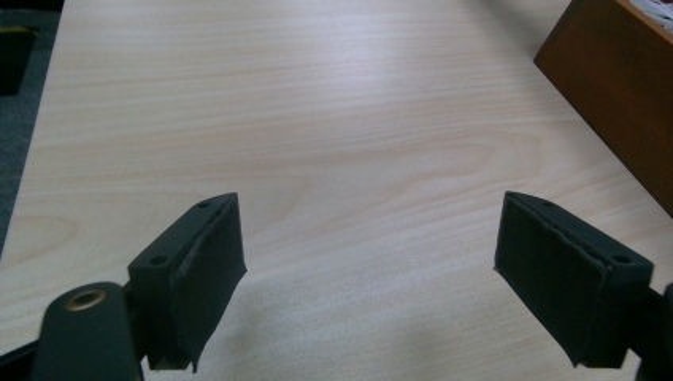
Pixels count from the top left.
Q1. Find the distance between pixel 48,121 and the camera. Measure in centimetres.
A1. Roughly 15.5 cm

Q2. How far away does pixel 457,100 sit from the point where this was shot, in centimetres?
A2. Roughly 19.3 cm

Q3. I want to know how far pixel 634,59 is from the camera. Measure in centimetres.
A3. Roughly 16.5 cm

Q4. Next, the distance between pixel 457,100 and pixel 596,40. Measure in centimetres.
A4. Roughly 7.6 cm

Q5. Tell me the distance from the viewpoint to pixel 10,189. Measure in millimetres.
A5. Roughly 756 mm

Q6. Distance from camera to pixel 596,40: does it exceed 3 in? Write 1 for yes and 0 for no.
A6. 1

